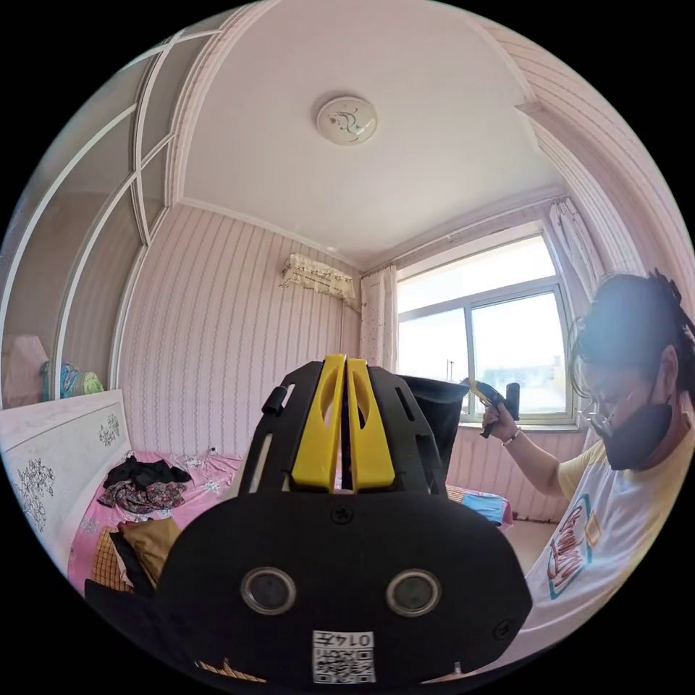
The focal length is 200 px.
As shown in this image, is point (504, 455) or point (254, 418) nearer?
point (504, 455)

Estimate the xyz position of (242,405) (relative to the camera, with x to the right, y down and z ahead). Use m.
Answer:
(-0.959, 0.457, 1.633)

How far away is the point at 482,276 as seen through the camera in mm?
1694

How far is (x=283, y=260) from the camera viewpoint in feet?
6.63

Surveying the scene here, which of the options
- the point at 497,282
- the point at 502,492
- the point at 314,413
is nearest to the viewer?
the point at 314,413

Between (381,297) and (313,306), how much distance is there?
824 mm

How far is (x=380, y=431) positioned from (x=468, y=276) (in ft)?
7.46

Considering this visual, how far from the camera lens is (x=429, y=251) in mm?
1988

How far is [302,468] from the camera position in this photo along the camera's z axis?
0.204 ft

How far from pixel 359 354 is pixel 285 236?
168.9cm

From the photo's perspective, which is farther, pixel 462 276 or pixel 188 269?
pixel 462 276

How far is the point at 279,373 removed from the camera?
1878mm

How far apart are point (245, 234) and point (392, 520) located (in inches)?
96.48

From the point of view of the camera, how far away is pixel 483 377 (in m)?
1.63

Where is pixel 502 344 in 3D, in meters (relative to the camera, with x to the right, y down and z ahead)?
(1.371, -0.084, 1.537)

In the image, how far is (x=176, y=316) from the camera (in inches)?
53.23

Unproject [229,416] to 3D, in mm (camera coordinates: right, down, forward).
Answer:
(-1048, 543, 1550)

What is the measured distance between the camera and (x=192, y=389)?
4.538ft

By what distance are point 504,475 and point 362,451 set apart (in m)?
1.96

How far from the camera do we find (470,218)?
155.6 centimetres

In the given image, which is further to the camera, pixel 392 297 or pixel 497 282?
pixel 392 297

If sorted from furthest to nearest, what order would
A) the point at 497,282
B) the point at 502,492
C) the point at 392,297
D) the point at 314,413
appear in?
the point at 392,297
the point at 497,282
the point at 502,492
the point at 314,413

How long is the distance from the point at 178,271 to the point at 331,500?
219.1 cm
